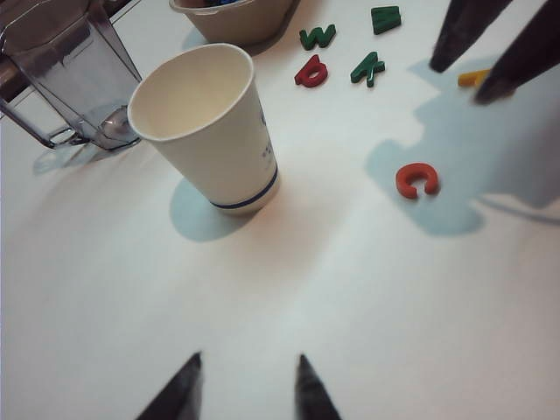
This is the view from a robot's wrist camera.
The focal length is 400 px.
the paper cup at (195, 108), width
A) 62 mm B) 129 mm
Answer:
A
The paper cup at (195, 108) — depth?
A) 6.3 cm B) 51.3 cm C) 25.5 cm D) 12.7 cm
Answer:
C
